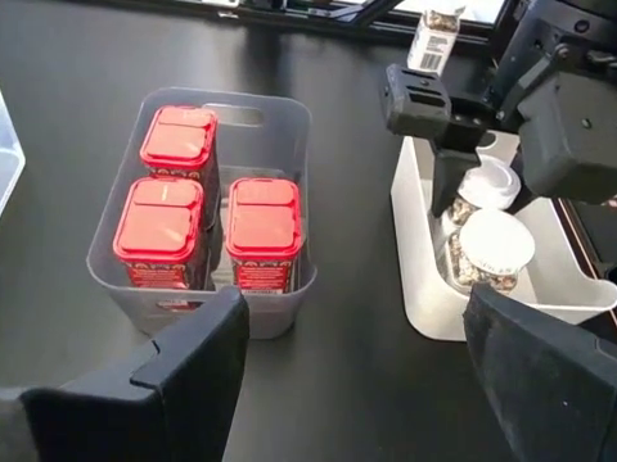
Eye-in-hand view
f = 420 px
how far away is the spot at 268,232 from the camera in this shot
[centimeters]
Approx. 27 centimeters

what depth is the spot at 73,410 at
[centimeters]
Approx. 4 centimeters

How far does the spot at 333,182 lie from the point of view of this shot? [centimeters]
Approx. 43 centimeters

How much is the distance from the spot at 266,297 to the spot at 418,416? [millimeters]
Approx. 148 millimeters

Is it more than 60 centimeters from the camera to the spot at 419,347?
No

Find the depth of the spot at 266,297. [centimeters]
Approx. 26 centimeters

